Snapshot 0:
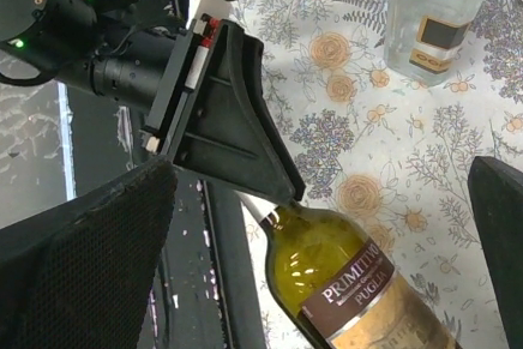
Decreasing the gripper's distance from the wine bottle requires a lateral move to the right.
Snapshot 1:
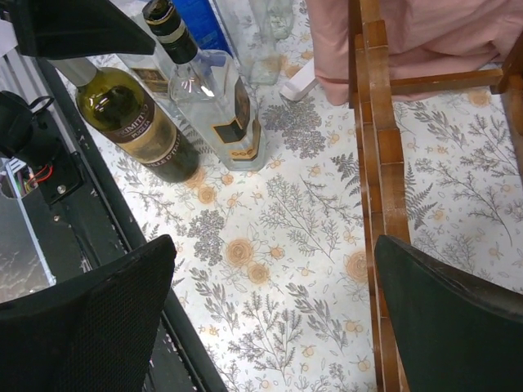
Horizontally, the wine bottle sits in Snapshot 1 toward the left.
